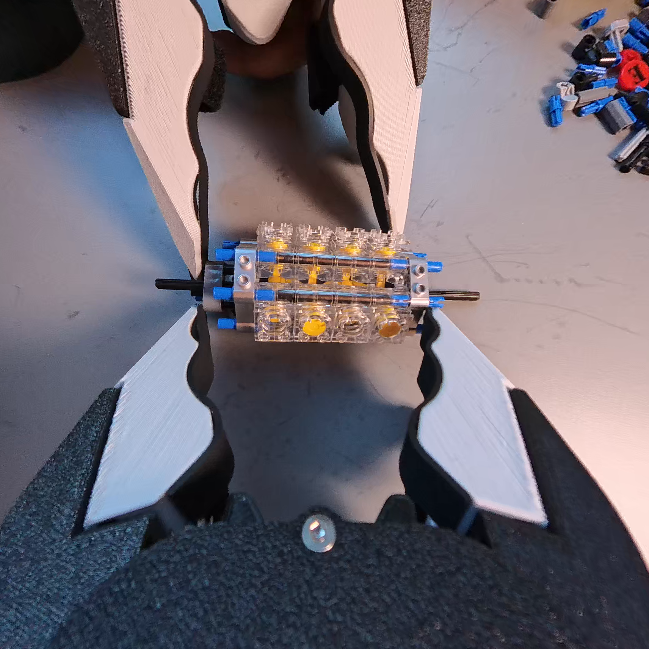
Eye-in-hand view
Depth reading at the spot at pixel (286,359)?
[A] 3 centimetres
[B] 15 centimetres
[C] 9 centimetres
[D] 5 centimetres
B
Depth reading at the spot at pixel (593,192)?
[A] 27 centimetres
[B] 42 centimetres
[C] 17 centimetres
C
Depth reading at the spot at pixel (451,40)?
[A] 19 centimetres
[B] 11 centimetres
A
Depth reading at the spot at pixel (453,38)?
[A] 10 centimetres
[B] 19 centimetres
B
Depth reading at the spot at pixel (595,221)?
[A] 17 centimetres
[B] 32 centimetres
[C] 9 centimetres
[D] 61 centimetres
A
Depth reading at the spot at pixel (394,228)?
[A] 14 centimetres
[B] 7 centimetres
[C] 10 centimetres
A
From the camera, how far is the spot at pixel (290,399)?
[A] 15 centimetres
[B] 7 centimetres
A
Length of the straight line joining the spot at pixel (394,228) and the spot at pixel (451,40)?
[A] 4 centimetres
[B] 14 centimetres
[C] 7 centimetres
B
